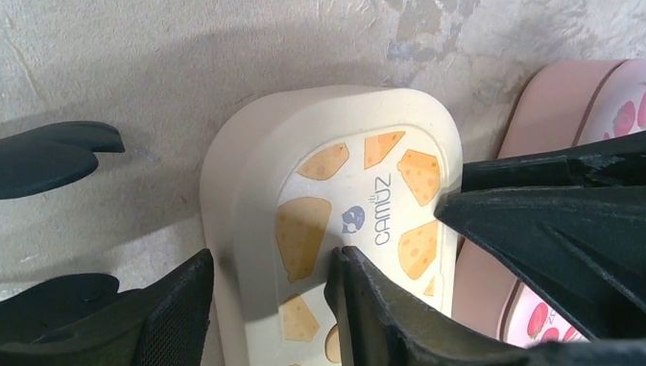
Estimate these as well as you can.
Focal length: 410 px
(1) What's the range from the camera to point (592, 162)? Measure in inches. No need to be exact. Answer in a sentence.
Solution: In this image, the depth of point (592, 162) is roughly 6 inches.
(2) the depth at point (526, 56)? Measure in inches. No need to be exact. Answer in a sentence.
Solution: From where the picture was taken, point (526, 56) is about 10 inches away.
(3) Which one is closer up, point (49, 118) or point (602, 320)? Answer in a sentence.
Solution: Between point (49, 118) and point (602, 320), the lens is nearest to point (49, 118).
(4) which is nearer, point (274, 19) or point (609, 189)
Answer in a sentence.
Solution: Out of point (274, 19) and point (609, 189), closest to the camera is point (609, 189).
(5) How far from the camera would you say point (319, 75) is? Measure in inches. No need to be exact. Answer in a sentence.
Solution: Relative to the camera, point (319, 75) sits at a depth of 7 inches.
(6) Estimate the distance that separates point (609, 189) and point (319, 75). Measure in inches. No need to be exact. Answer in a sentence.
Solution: The Euclidean distance from point (609, 189) to point (319, 75) measures 5 inches.
